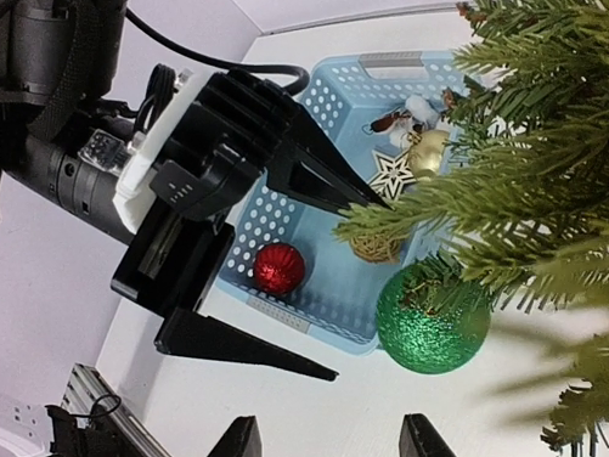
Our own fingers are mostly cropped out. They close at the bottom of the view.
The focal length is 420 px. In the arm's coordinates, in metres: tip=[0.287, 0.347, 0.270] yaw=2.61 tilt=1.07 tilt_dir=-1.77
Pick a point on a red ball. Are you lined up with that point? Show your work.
Red ball: pixel (281, 269)
Spot straight below the gripper: (505, 421)
Offset right in the image ≈ -0.195 m
Offset up in the image ≈ 0.170 m
Image right, in the arm's axes = (cos(yaw), sin(yaw)) = (cos(2.61), sin(2.61)) = (-0.862, 0.507)
Image up, in the arm's axes = (-sin(yaw), cos(yaw)) = (-0.507, -0.862)
Move = offset right × image right + offset up × image up = -0.195 × (-0.862, 0.507) + 0.170 × (-0.507, -0.862) = (0.082, -0.245) m
Target = tip + move = (0.287, 0.347) + (0.082, -0.245) = (0.369, 0.102) m
Distance to move = √(0.082² + (-0.245)²) = 0.258 m
Lined up (within 0.02 m)? 0.258 ≥ 0.02, so no
